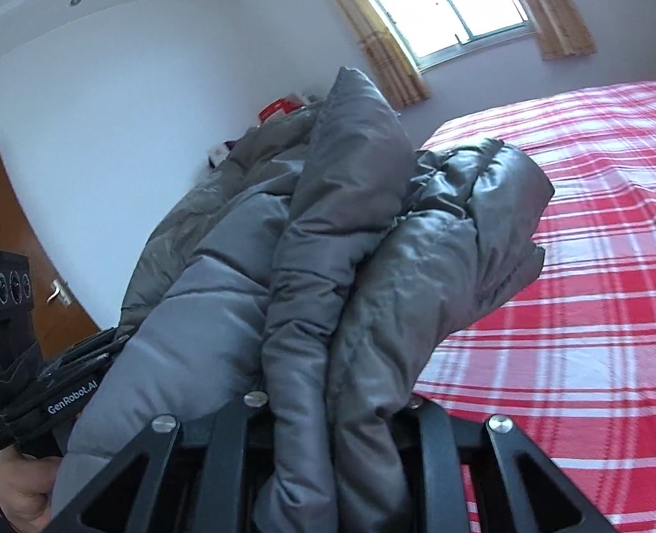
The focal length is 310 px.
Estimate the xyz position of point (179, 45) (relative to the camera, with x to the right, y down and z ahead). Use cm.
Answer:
(-122.3, -182.9, 182.0)

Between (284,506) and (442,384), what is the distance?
0.251 m

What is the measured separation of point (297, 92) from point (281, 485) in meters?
2.858

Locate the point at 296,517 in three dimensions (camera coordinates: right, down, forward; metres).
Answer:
(-0.008, 0.067, 0.061)

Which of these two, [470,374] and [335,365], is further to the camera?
[470,374]

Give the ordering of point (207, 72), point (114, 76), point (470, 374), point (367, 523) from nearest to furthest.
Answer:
point (367, 523) < point (470, 374) < point (114, 76) < point (207, 72)

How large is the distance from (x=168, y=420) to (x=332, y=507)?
5.2cm

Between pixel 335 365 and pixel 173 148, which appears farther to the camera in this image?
pixel 173 148

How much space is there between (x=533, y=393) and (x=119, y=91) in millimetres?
2491

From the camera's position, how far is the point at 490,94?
1.814m

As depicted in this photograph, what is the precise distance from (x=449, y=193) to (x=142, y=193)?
6.804 feet

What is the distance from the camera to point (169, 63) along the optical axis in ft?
5.824

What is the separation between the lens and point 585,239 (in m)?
0.305

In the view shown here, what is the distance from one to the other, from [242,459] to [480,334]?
30.0cm

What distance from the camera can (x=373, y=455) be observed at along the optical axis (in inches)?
2.71

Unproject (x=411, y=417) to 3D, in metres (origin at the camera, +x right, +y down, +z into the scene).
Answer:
(0.024, 0.042, 0.077)

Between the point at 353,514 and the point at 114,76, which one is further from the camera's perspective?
the point at 114,76

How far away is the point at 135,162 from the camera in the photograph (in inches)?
65.05

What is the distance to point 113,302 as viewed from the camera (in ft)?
5.004

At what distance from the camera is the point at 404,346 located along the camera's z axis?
0.084 m

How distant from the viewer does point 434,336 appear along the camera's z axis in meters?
0.089

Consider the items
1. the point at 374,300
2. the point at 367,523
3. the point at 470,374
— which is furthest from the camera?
the point at 470,374

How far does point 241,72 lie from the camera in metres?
2.267
